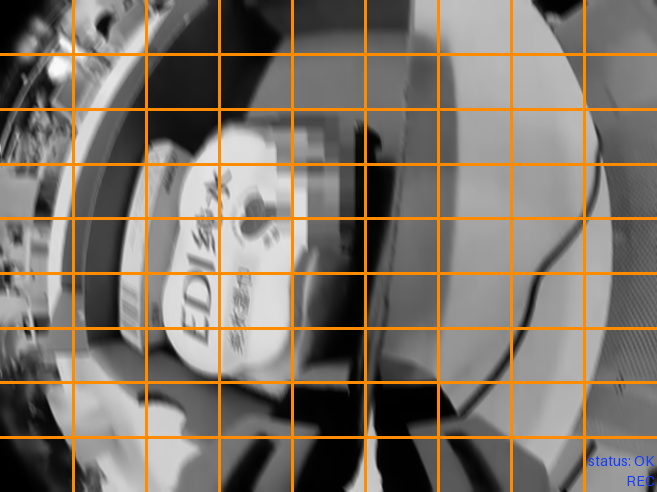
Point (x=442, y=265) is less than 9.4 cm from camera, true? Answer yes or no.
no

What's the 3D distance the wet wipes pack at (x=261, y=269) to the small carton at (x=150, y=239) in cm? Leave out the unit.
7.3

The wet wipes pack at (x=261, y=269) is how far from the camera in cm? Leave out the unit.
9.0

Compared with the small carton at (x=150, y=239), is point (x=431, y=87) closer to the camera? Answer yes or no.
no

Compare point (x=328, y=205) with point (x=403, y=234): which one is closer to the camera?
point (x=328, y=205)

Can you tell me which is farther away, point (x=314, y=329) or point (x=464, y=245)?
point (x=464, y=245)

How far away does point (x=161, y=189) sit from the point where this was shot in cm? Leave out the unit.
11.0

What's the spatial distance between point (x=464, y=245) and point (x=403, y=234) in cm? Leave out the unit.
3.7

